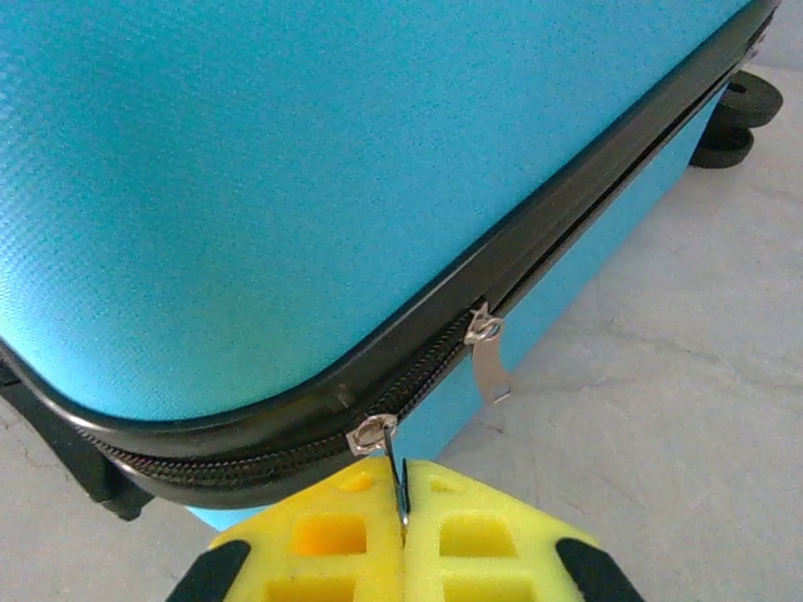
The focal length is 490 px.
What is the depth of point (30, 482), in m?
0.218
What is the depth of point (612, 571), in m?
0.058
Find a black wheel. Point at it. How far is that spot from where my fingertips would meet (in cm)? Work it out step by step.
Where the fingertips would meet: pixel (403, 488), depth ≈ 9.3 cm
Black wheel: pixel (723, 147), depth ≈ 31.8 cm
Forward = object depth - fingertip depth = 31.8 - 9.3 = 22.5 cm
Right of the fingertips ≈ 21.2 cm
Down from the fingertips ≈ -13.6 cm
Distance = √(forward² + right² + down²) = √(22.5² + 21.2² + (-13.6)²) = 33.8 cm
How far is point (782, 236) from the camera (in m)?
0.284
